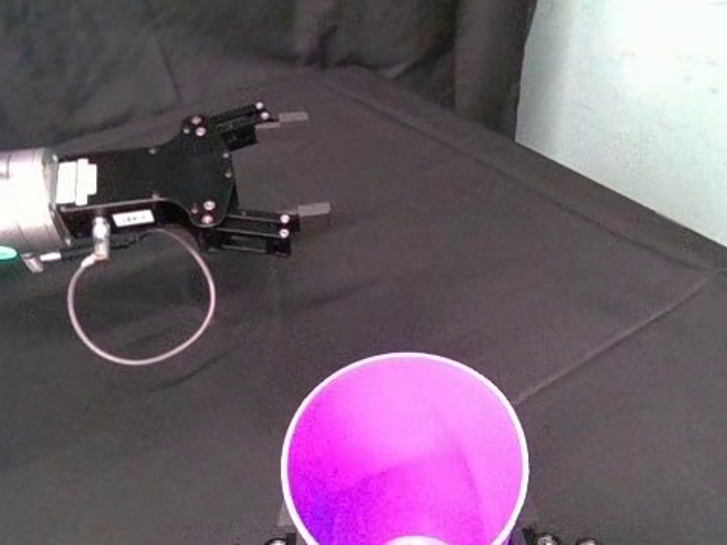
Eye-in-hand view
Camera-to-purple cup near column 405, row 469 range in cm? 18 centimeters.
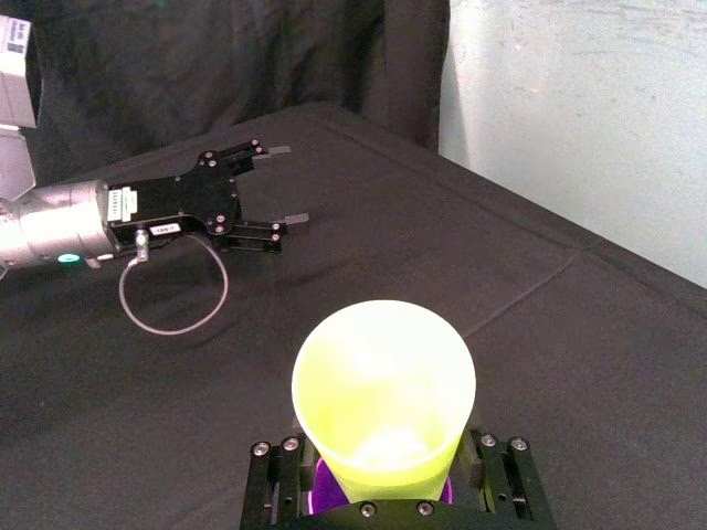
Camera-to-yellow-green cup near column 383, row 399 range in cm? 18 centimeters.
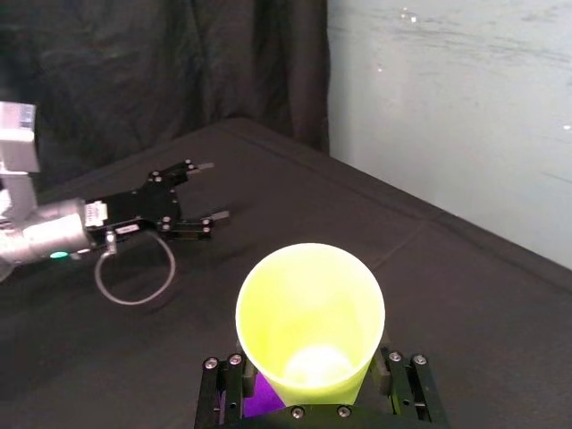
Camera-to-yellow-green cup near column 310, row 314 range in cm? 18 centimeters.
